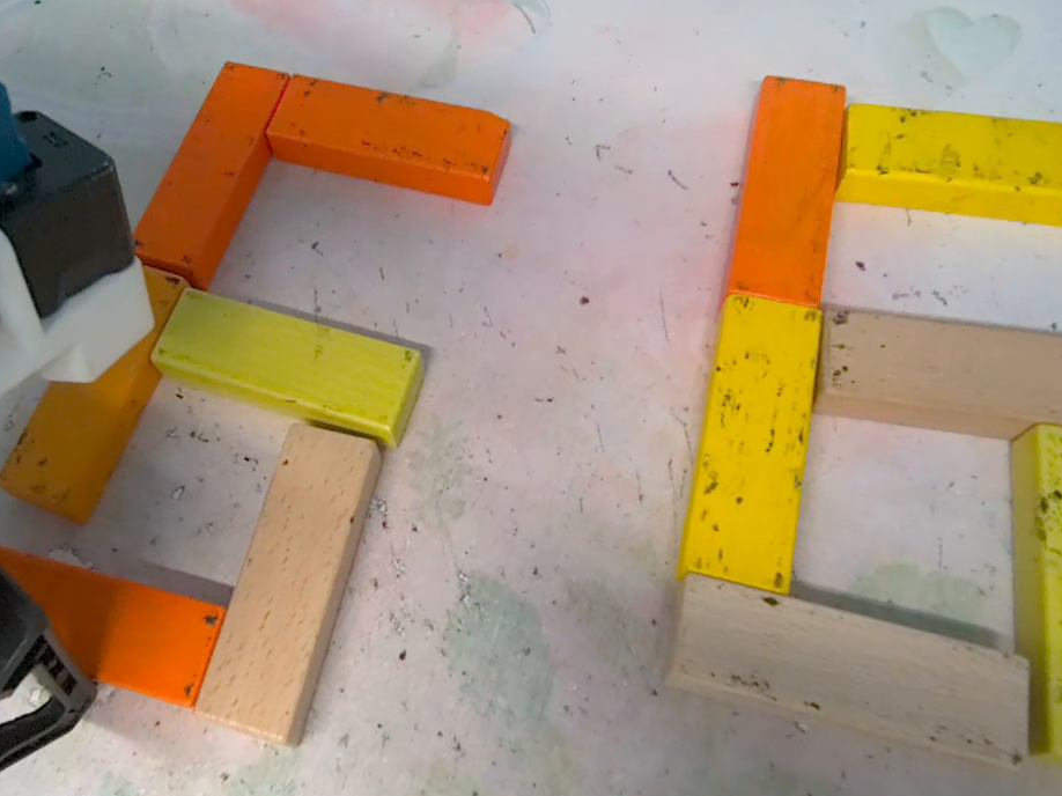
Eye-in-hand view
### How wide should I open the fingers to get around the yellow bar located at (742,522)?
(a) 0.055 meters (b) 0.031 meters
(b)

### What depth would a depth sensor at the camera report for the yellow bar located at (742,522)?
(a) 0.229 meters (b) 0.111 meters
(a)

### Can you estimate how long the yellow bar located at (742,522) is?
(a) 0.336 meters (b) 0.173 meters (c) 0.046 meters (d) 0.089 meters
(d)

